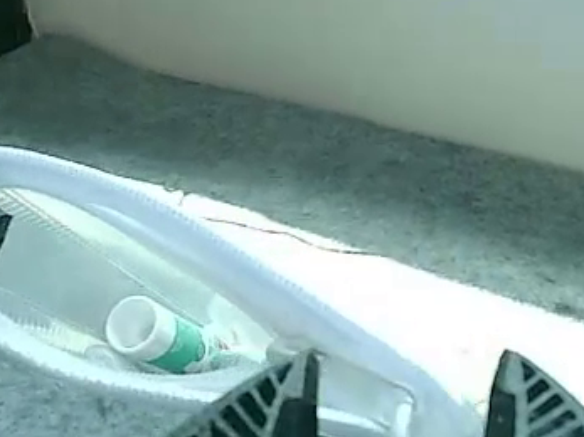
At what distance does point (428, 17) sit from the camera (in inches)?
20.10

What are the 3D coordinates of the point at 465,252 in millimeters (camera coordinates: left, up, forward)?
(-103, -20, 441)

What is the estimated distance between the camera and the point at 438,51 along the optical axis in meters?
0.52

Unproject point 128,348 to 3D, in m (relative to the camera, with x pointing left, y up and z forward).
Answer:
(0.053, -0.043, 0.257)

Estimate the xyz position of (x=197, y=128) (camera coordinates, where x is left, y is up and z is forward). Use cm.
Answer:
(7.3, 7.0, 60.6)

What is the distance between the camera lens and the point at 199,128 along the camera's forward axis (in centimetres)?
60.6

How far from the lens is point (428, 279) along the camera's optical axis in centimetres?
42.5

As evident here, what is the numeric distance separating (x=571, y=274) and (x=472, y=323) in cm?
7.1

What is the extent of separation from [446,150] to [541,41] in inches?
4.14

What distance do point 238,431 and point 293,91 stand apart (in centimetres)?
53.3

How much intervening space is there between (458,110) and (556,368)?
23.3 cm

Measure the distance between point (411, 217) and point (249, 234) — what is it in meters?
0.10

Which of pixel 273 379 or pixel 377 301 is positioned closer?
pixel 273 379

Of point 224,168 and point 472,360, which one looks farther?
point 224,168

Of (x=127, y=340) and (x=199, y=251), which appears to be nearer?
(x=199, y=251)

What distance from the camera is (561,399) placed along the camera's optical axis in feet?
0.36

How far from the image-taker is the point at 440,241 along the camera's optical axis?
17.86 inches

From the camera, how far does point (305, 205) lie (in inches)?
19.72

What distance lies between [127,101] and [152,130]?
0.06 meters

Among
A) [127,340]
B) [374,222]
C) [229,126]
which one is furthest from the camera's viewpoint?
[229,126]

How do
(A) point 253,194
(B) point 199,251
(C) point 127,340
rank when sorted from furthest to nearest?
(A) point 253,194 > (C) point 127,340 > (B) point 199,251

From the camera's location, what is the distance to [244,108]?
626 mm

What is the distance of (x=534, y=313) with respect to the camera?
392 mm
